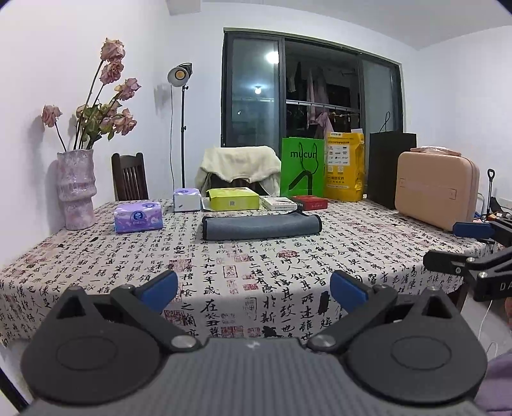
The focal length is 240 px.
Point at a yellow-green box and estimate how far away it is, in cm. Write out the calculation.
Pixel: (232, 198)
Endpoints: (209, 200), (259, 198)
Apparent size = √((259 - 209)² + (200 - 198)²) = 50 px
Real size ≈ 17.5 cm
Distance from the camera = focal length · real size / apparent size = 240 · 17.5 / 50 = 84.0 cm
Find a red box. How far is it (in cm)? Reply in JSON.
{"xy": [310, 202], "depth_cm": 83.4}
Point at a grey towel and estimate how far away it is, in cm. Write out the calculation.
Pixel: (260, 227)
Endpoints: (202, 229), (321, 222)
Apparent size = √((321 - 202)² + (229 - 222)²) = 119 px
Real size ≈ 28.7 cm
Distance from the camera = focal length · real size / apparent size = 240 · 28.7 / 119 = 57.9 cm
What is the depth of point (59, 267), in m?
0.353
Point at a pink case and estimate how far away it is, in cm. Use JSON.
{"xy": [437, 189], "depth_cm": 58.1}
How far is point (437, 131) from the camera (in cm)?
260.2
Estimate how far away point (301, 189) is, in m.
0.993
